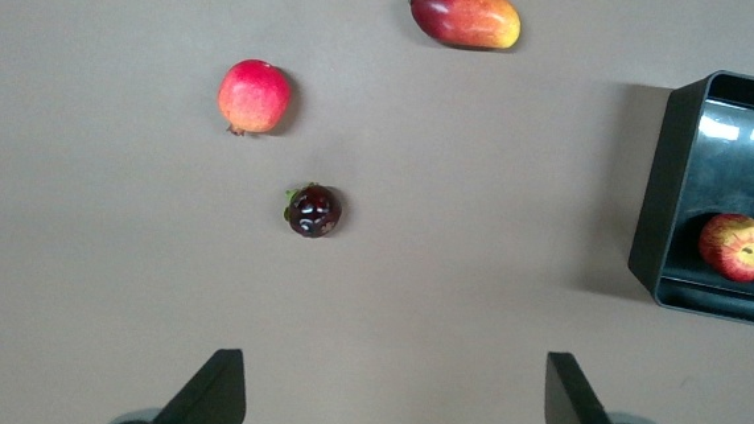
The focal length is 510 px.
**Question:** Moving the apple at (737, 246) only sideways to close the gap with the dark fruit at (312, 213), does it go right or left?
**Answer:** Left

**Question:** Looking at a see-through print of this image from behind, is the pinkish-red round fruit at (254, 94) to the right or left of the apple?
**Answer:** Right

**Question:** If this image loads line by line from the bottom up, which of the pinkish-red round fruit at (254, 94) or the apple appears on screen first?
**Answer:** The apple

